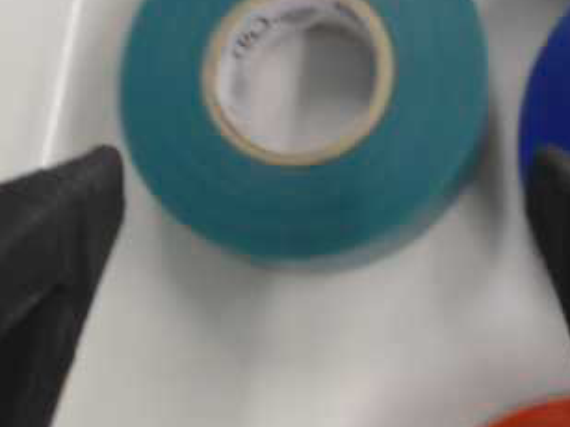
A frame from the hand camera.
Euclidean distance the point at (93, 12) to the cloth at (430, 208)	not visible
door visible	false
teal roll (x, y)	(301, 71)
